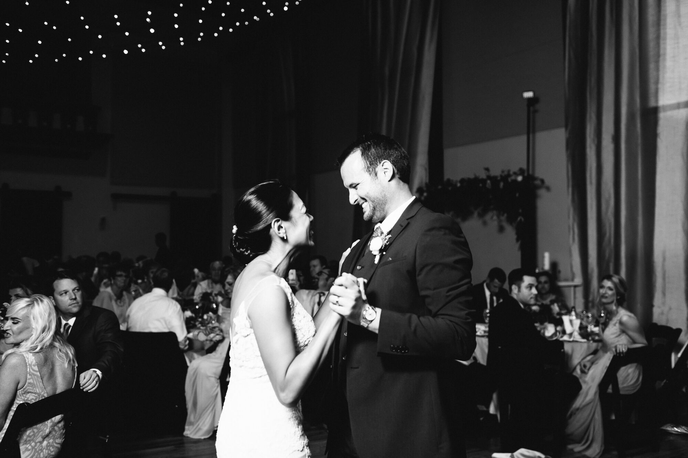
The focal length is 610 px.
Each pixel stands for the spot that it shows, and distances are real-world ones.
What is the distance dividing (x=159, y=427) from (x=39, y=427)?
7.61ft

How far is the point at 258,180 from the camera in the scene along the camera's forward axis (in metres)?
13.1

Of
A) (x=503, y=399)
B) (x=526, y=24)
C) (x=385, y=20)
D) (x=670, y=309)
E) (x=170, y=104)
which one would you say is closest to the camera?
(x=503, y=399)

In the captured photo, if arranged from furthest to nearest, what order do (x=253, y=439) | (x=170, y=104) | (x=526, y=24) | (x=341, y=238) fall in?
1. (x=170, y=104)
2. (x=341, y=238)
3. (x=526, y=24)
4. (x=253, y=439)

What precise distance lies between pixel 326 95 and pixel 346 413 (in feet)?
33.2

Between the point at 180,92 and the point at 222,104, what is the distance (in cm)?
111

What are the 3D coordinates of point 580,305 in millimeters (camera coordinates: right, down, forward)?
(2645, 857, 6824)

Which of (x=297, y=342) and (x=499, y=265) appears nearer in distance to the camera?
(x=297, y=342)

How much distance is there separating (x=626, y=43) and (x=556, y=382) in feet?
12.5

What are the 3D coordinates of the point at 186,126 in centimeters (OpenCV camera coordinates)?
(-355, -230, 1377)

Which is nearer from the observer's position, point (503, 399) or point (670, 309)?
point (503, 399)

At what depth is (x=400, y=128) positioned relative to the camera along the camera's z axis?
8891 mm

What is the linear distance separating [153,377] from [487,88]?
5723 millimetres

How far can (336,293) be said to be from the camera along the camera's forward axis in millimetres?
1532

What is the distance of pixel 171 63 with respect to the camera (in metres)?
13.5

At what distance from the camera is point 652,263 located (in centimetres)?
600

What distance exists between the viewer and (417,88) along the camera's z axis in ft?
28.4

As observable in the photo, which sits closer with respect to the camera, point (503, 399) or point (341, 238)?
point (503, 399)

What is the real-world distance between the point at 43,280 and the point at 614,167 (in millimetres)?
6302

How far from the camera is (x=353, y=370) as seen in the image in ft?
5.78

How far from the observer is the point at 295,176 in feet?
38.5

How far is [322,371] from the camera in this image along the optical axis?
2.51 metres

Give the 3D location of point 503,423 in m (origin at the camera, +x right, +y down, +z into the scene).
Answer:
(1.15, 1.39, 4.38)
